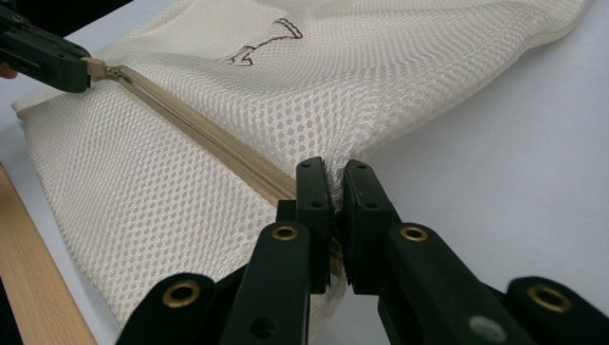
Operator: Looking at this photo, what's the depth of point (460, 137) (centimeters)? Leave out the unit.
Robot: 18.5
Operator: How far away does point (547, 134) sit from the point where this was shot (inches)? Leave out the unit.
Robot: 6.9
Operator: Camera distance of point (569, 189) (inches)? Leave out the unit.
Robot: 6.0
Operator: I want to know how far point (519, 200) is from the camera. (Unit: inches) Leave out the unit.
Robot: 6.1
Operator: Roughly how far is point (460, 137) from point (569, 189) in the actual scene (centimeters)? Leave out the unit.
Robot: 5.8
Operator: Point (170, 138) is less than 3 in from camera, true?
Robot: no
